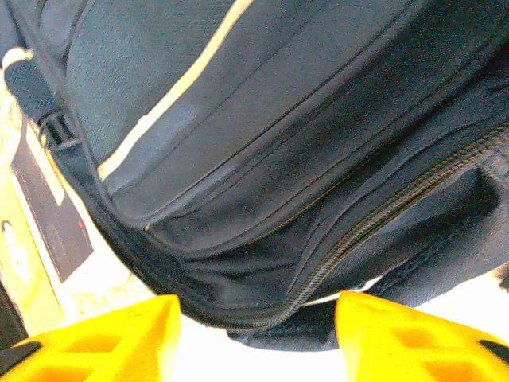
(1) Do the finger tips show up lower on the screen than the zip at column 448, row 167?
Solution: Yes
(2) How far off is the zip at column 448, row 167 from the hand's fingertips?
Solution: 7.4 cm
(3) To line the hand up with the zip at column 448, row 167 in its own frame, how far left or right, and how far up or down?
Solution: 6.0 cm right and 3.7 cm up
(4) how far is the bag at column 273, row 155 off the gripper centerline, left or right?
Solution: 0.7 cm right
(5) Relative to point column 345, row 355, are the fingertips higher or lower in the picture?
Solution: Higher
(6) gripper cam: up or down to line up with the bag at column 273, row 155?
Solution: Up
